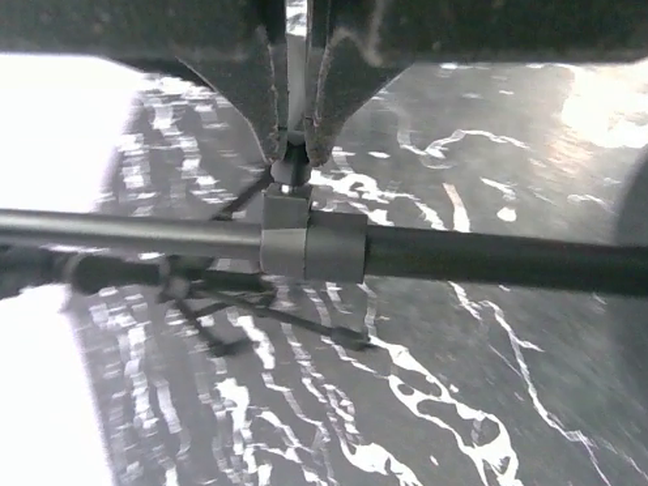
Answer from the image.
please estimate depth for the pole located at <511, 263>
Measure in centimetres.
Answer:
Approx. 14.8 centimetres.
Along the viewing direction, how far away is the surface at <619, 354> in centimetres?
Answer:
Approx. 21.8 centimetres.
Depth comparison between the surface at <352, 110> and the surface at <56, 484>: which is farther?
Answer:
The surface at <56, 484>.
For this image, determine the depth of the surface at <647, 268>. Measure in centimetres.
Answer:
Approx. 15.1 centimetres.
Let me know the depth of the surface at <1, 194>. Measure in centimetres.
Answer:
Approx. 62.5 centimetres.
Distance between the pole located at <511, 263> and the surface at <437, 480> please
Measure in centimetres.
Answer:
Approx. 16.9 centimetres.
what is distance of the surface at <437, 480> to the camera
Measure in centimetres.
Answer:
Approx. 27.1 centimetres.
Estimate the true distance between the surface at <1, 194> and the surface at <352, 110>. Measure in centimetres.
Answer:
Approx. 67.1 centimetres.
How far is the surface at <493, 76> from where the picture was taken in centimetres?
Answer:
Approx. 27.3 centimetres.
